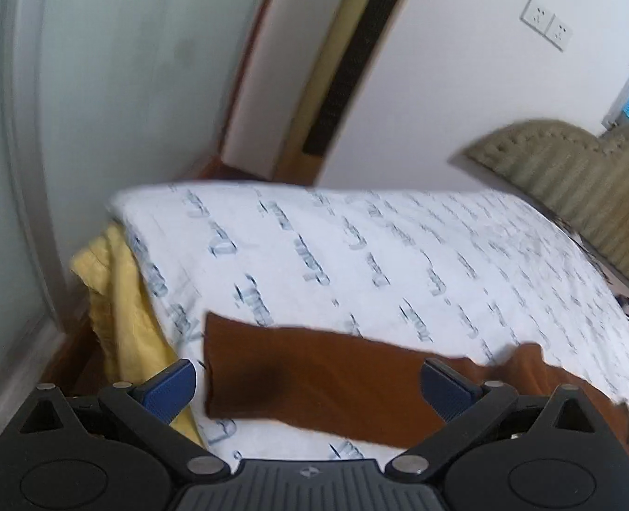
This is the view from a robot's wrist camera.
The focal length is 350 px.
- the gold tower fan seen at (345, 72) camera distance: 71.4 cm.
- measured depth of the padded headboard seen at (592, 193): 90.8 cm.
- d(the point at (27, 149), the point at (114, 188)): 27.7 cm.
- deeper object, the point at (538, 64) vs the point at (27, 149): The point at (538, 64).
